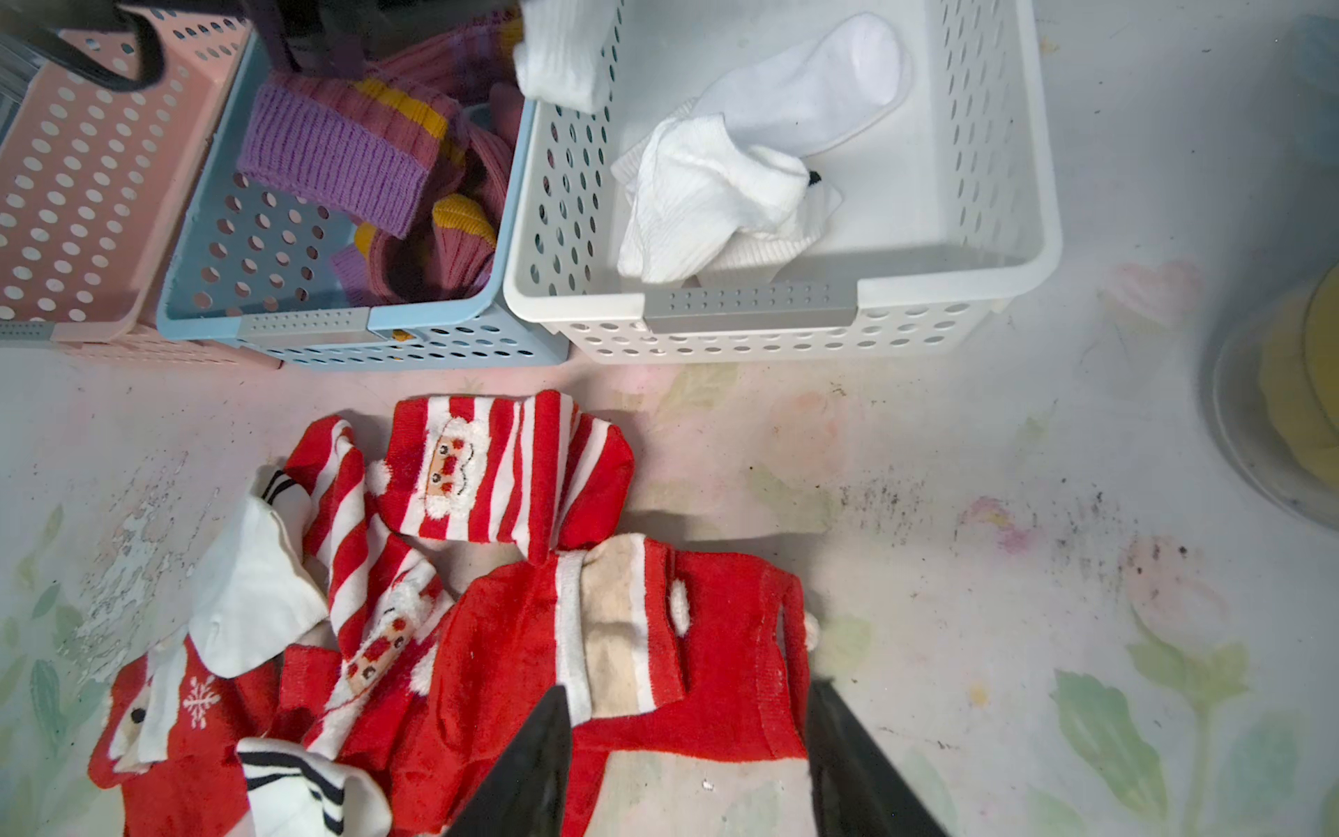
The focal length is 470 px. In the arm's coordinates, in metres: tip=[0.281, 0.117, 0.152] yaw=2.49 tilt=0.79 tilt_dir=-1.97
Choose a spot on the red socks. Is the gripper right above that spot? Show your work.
Red socks: at (724, 615)
Where the gripper would land: (746, 638)
Error right in the picture: about -0.011 m
Error up in the picture: about 0.009 m
Picture right, in the arm's axes = (cos(yaw), sin(yaw)) = (cos(2.49), sin(2.49)) = (-0.795, 0.606)
Picture up, in the arm's axes = (-sin(yaw), cos(yaw)) = (-0.606, -0.795)
Move = error right * picture right + error up * picture up = -0.011 * (-0.795, 0.606) + 0.009 * (-0.606, -0.795) = (0.003, -0.014) m
Target = tip + move = (0.281, 0.117) + (0.003, -0.014) = (0.284, 0.103) m
Distance to move = sqrt(0.003^2 + (-0.014)^2) = 0.014 m
Lined up (within 0.02 m)? 0.014 < 0.02, so yes
